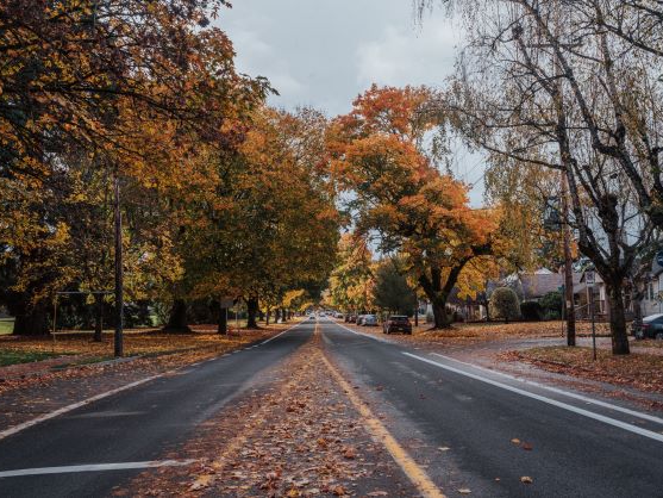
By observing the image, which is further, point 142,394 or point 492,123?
point 492,123

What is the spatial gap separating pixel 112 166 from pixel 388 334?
33.9 metres

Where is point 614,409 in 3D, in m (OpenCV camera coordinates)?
(4.32, 2.44, 9.01)

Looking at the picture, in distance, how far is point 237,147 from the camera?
11.1 m

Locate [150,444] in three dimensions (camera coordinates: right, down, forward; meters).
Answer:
(-2.12, 2.29, 6.99)

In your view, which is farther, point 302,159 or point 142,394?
point 302,159

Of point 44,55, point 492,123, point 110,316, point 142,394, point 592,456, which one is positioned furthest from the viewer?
point 110,316

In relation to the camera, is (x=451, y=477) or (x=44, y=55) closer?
(x=451, y=477)

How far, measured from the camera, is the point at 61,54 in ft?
31.3

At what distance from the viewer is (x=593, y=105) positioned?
1528cm

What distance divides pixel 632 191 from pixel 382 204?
19704 mm

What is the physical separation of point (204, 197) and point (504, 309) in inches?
1437

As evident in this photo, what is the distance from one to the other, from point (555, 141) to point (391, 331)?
28.8 m

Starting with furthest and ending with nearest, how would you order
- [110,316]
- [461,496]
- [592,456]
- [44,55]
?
1. [110,316]
2. [44,55]
3. [592,456]
4. [461,496]

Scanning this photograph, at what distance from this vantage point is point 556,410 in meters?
8.96

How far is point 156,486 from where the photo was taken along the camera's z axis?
17.3 ft

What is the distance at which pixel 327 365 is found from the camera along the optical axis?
17.9 meters

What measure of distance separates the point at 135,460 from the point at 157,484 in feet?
3.35

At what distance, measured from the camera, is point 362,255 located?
133 ft

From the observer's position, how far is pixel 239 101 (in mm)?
10452

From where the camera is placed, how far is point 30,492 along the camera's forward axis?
203 inches

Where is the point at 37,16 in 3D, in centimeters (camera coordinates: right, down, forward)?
(-397, -315, 809)

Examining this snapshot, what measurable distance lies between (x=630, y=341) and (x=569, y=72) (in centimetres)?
1584
